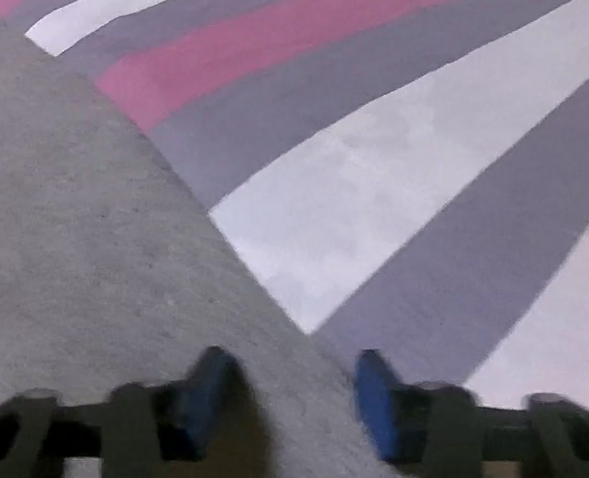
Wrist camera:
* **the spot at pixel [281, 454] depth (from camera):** 5.1 in
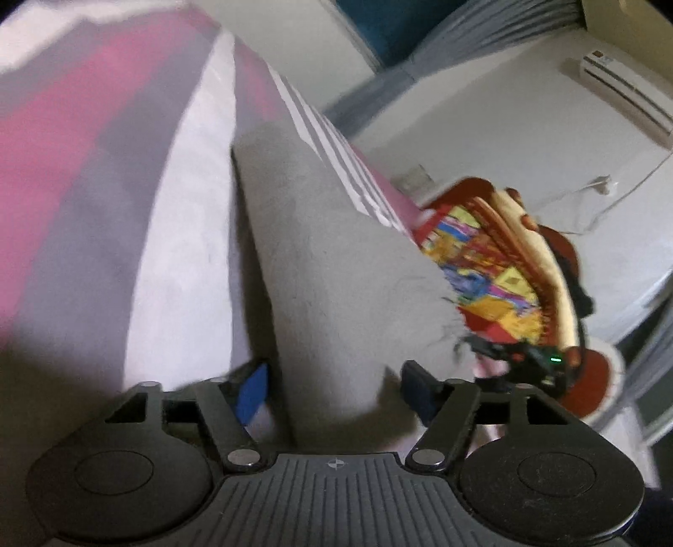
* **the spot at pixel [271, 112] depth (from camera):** 15.7 in
